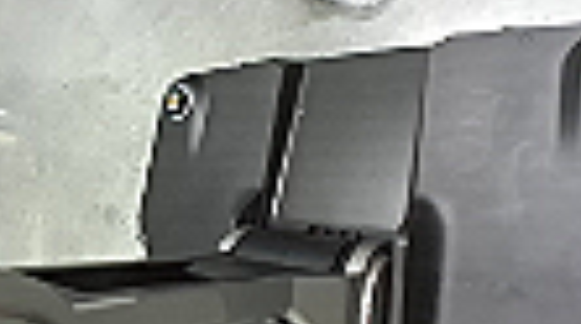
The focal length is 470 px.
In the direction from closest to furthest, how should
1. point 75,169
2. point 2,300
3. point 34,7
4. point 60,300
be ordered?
point 2,300, point 60,300, point 75,169, point 34,7

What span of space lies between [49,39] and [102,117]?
0.39 metres

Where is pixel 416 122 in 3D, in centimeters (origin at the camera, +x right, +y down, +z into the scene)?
(14.4, -4.5, 56.4)

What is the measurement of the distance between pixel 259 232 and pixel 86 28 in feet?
3.56

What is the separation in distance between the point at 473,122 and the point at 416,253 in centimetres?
14.4

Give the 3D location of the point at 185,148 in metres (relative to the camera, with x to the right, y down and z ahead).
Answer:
(-0.157, -0.020, 0.698)

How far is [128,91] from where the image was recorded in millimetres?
1196

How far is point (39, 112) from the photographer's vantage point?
1.39 m

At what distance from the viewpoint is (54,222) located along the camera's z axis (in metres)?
1.29

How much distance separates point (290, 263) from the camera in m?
0.46

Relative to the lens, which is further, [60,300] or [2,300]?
[60,300]

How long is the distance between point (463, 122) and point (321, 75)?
227 mm

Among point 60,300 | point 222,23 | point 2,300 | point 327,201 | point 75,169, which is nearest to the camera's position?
point 2,300

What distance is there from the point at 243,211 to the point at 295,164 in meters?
0.09

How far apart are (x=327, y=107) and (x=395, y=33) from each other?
11.43 inches

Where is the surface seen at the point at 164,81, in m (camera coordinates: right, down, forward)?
(-0.306, -0.198, 1.133)

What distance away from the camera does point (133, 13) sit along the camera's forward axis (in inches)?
48.16

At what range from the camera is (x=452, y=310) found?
45.6 centimetres

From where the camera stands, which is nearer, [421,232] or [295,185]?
[421,232]

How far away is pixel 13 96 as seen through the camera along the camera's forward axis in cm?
148.5

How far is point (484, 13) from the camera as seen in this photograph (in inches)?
30.88

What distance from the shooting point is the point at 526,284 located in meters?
0.44

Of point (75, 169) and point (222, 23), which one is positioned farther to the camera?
point (75, 169)
